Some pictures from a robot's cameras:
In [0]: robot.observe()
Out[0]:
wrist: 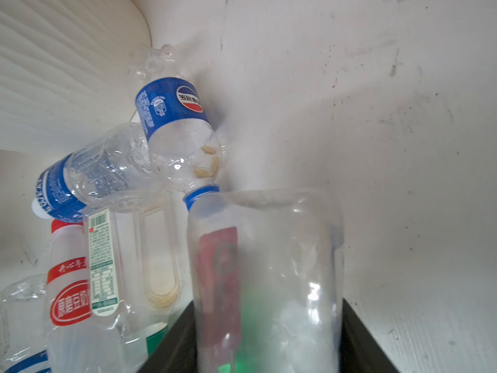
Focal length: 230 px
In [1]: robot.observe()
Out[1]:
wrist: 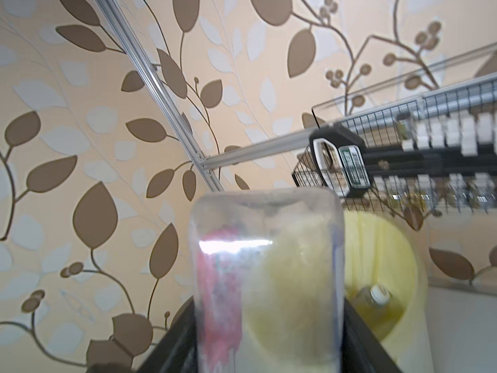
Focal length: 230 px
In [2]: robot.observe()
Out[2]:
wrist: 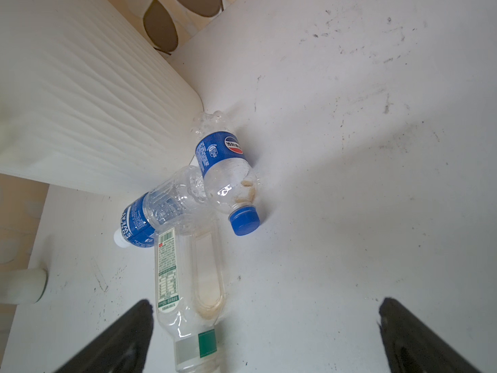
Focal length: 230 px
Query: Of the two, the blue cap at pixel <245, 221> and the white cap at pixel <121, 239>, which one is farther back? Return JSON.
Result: {"estimate": "white cap"}
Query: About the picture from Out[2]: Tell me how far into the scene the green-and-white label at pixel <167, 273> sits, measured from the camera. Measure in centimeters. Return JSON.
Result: {"estimate_cm": 24.8}
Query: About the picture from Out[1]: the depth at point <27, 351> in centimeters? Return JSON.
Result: {"estimate_cm": 52.4}
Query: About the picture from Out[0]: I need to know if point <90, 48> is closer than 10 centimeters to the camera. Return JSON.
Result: {"estimate": false}
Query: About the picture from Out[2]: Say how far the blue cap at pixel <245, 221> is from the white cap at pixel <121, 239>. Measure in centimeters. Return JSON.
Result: {"estimate_cm": 21.0}
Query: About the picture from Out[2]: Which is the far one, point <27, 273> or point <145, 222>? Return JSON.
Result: {"estimate": "point <27, 273>"}
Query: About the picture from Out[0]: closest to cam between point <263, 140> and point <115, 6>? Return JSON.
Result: {"estimate": "point <263, 140>"}
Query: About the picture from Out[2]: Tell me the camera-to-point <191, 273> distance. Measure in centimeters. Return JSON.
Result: {"estimate_cm": 25.7}
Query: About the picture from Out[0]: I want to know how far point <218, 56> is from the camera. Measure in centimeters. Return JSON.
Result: {"estimate_cm": 24.7}
